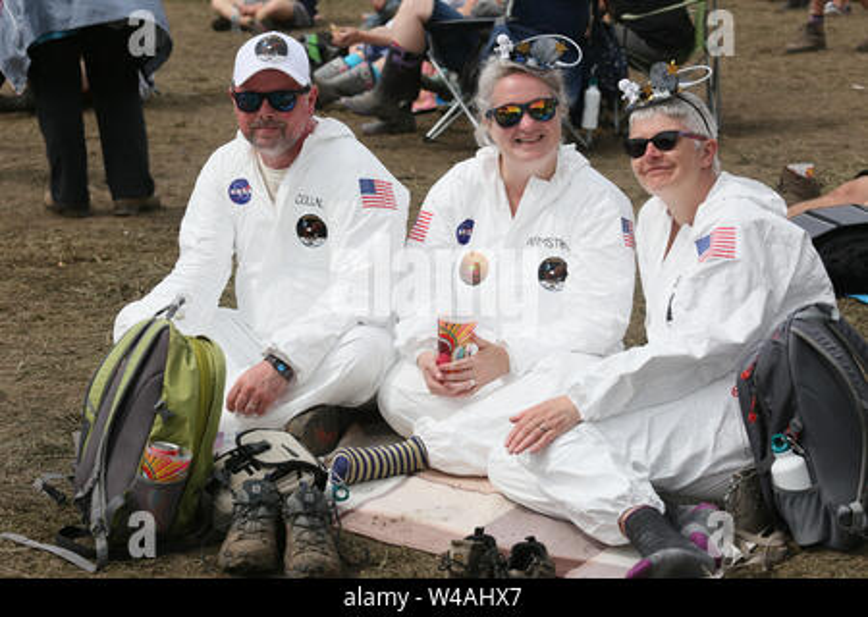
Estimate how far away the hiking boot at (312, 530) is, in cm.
364.2
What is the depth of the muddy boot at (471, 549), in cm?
353.3
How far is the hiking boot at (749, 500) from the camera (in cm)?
373.0
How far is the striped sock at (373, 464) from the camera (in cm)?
426.2
